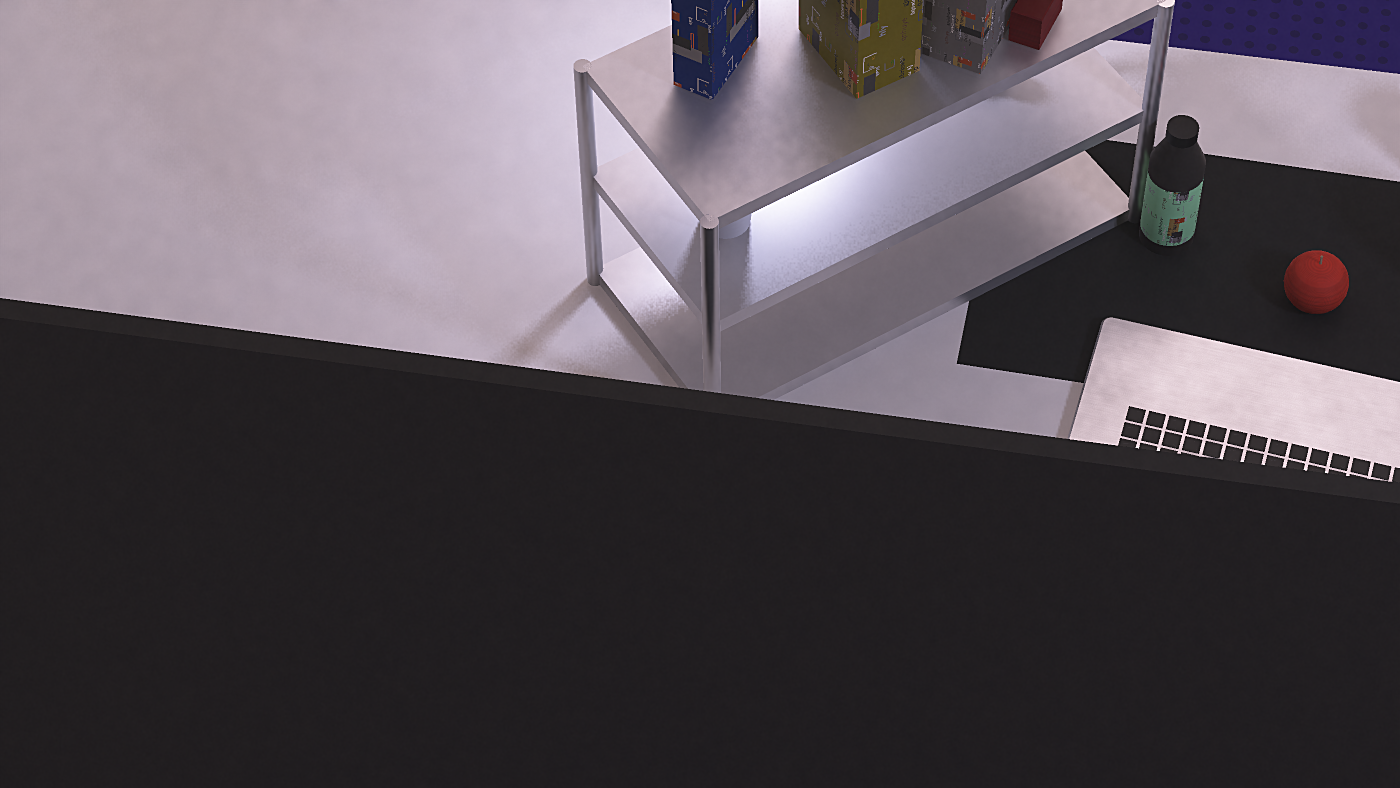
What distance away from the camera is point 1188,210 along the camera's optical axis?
3.108 metres

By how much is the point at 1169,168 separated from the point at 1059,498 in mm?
553

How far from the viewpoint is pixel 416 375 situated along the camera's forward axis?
8.668ft

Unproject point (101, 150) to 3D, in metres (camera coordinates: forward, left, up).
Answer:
(3.256, 0.595, 0.242)

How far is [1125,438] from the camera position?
9.879 feet

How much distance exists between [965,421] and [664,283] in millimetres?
320

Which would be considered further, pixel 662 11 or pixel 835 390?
pixel 662 11

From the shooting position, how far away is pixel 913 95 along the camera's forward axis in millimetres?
2881

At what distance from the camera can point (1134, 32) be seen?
455.1cm

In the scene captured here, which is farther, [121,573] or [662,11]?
[662,11]

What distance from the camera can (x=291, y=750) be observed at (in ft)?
10.399

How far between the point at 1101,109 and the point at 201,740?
1057 millimetres

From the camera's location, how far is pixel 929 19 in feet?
9.422

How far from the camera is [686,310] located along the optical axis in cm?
310.3

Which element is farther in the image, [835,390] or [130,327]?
[835,390]

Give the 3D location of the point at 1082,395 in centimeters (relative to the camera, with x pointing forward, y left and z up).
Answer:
(304.2, -35.5, -0.1)

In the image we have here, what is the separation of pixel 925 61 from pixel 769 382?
0.346 meters
